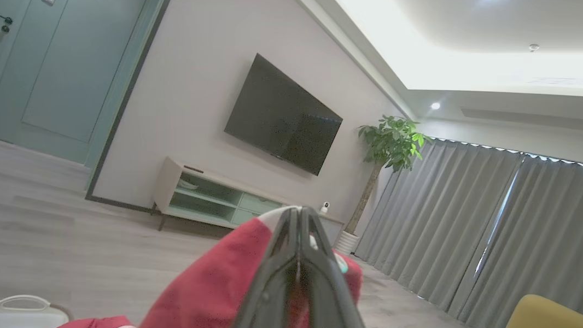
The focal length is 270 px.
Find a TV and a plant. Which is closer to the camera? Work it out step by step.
TV: at (282, 121), depth ≈ 260.6 cm
Plant: at (394, 140), depth ≈ 324.7 cm
Comparison: 260.6 < 324.7
Closer: TV
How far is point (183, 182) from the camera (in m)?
2.05
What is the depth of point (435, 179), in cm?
370.2
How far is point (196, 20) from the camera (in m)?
2.01
